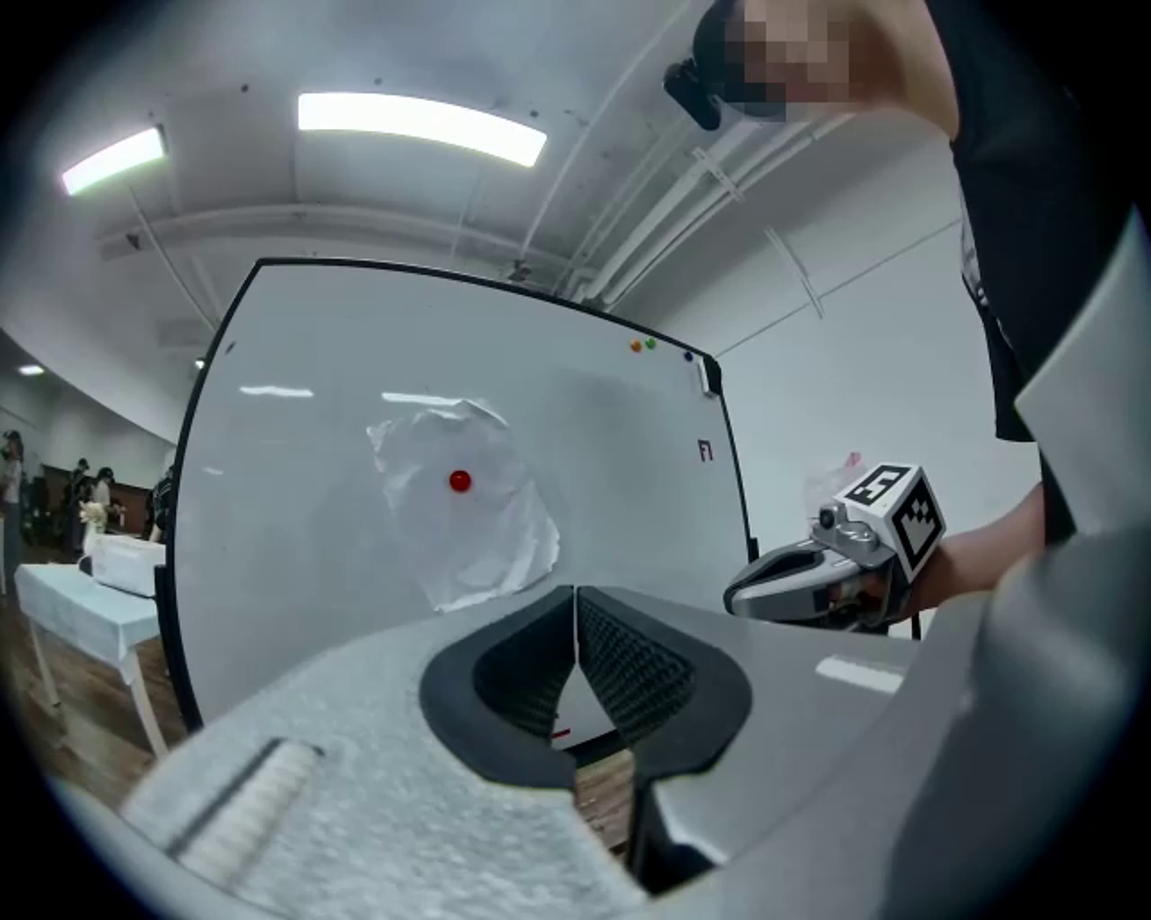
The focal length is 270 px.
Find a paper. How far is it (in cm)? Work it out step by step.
Position in the image: (463, 505)
Endpoints: (390, 512), (527, 469)
Span in pixels = √((527 − 390)² + (512 − 469)²) = 144 px
Actual span ≈ 21.4 cm
Distance from the camera = focal length × actual span ÷ span in pixels = 270 × 21.4 ÷ 144 = 40.1 cm
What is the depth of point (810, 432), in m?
1.031
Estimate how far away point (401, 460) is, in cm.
35.3
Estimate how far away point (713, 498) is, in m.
0.632
